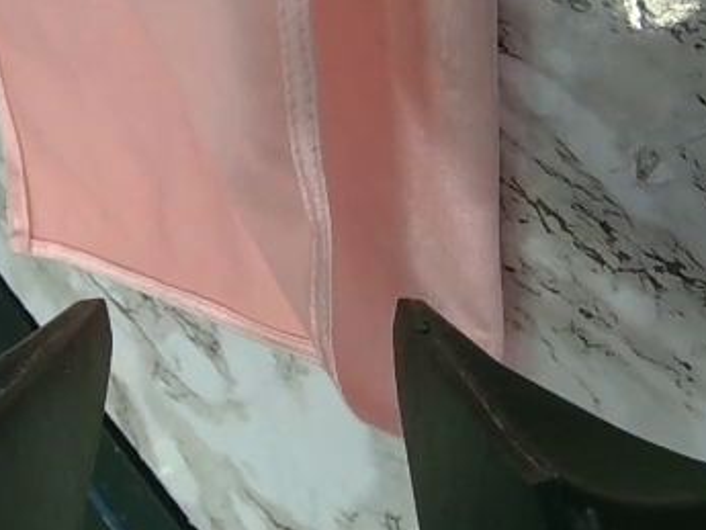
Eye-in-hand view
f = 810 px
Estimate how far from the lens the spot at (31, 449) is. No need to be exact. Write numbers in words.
Ten centimetres
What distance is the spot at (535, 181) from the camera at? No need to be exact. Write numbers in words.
Seventeen centimetres
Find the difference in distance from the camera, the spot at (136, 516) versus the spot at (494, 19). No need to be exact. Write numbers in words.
Twenty-five centimetres
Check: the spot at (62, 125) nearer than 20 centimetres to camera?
No
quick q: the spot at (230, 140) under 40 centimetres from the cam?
Yes
